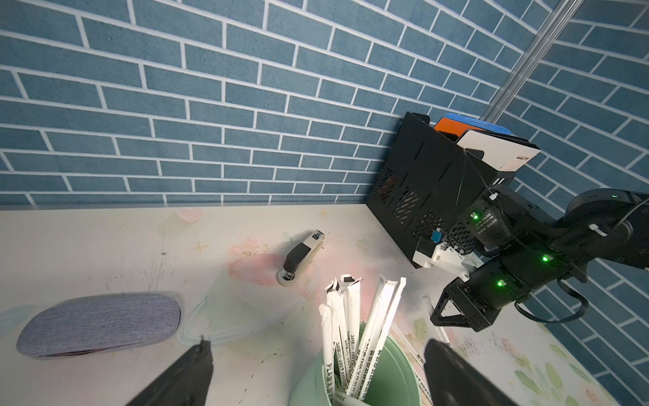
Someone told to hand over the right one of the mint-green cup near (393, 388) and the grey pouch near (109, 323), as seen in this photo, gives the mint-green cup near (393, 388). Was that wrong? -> No.
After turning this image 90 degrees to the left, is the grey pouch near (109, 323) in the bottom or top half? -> Bottom.
